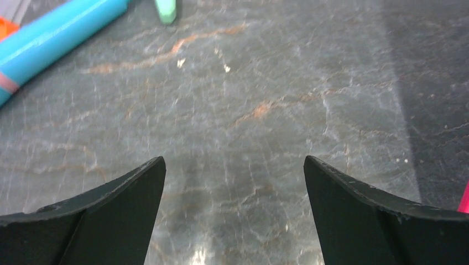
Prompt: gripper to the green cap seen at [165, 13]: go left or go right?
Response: Left, no doubt.

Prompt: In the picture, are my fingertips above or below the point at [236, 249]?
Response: The fingertips appear above the point at [236, 249] in the picture.

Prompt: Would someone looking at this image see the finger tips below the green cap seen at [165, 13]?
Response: Yes.

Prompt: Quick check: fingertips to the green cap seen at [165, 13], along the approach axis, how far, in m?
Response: Around 0.168 m forward.

